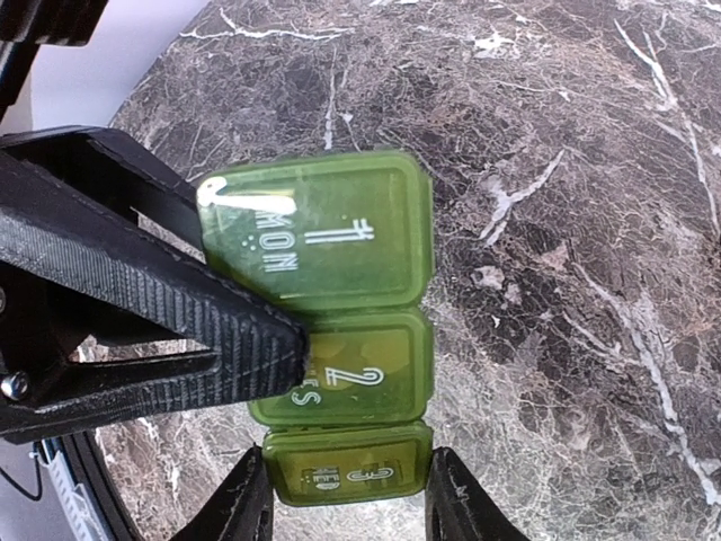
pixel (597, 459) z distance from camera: 0.141 m
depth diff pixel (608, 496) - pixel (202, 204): 0.066 m
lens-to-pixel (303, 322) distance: 0.072 m
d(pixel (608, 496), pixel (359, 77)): 0.298 m
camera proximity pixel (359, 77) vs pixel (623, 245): pixel (623, 245)
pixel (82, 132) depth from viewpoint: 0.081 m
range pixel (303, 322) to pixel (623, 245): 0.171 m
